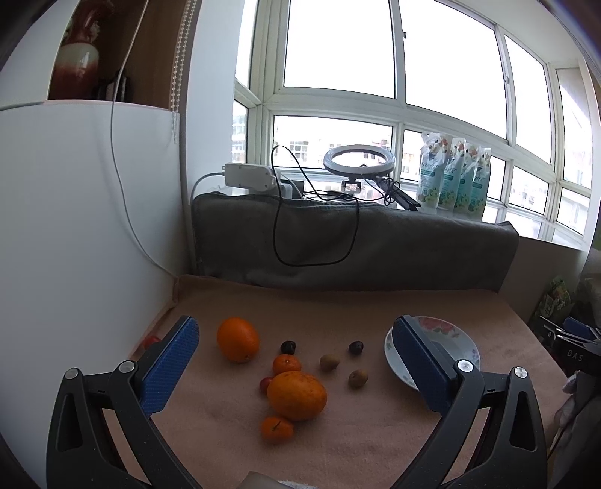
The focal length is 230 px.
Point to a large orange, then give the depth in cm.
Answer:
[237, 339], 30.8 cm

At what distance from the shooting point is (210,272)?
19.13 inches

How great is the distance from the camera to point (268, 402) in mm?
256

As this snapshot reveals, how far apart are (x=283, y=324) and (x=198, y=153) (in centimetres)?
41.2

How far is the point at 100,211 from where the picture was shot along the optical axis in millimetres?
220

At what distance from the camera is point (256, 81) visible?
0.92 m

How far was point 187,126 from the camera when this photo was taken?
39.2cm

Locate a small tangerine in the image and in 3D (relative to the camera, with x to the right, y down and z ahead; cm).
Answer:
(276, 428), at (-2.2, 19.7, 19.9)

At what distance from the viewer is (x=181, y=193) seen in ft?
1.45

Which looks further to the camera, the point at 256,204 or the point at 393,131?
the point at 393,131

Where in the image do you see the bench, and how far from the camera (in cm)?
(376,433), 20.7 cm

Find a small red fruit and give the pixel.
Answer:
[265,383]

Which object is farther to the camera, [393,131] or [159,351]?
[393,131]

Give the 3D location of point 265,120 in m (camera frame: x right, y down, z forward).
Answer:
(-0.154, -0.649, 1.029)

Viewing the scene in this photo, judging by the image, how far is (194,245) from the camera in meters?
0.48

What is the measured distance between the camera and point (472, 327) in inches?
14.52

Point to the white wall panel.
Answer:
[75,226]

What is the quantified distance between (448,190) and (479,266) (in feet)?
0.81

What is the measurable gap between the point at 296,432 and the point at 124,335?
0.29 metres

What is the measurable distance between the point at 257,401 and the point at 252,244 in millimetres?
301

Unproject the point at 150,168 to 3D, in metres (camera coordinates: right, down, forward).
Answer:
(-0.249, -0.139, 0.320)

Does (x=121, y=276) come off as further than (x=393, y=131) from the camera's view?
No
